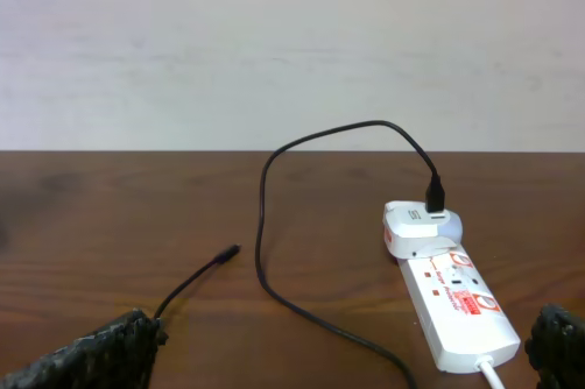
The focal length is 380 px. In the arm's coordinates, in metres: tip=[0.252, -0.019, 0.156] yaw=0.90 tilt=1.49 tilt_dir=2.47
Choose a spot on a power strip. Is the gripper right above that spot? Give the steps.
Power strip: at (469, 331)
Where the gripper would land: below the picture
Gap right in the picture ≈ 0.099 m
Gap up in the picture ≈ 0.130 m
Picture right, in the arm's axes = (cos(yaw), sin(yaw)) = (cos(0.90), sin(0.90)) = (0.622, 0.783)
Picture up, in the arm's axes = (-sin(yaw), cos(yaw)) = (-0.783, 0.622)
Move = gap right × picture right + gap up × picture up = 0.099 × (0.622, 0.783) + 0.130 × (-0.783, 0.622) = (-0.040, 0.158) m
Goal = tip + move = (0.252, -0.019) + (-0.040, 0.158) = (0.212, 0.139) m
Distance to move = √((-0.040)² + 0.158²) = 0.163 m
Lined up (within 0.02 m)? 0.163 ≥ 0.02, so no
